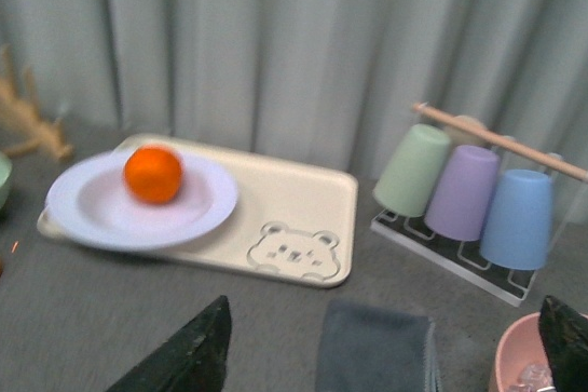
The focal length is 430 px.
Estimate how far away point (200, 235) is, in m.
0.555
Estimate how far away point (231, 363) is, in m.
0.413
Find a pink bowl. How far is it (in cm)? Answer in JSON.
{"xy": [519, 349], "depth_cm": 40.7}
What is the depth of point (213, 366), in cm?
8.9
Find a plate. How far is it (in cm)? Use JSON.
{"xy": [90, 203], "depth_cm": 54.9}
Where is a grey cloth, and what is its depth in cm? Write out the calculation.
Position in the image: (378, 370)
Opposite edges: (318, 350), (438, 375)
Span in the image = sqrt((438 - 318)^2 + (375 - 350)^2) = 123 px
Real span: about 12.3 cm
Distance = focal length * real span / span in the image = 430 * 12.3 / 123 = 43.0 cm
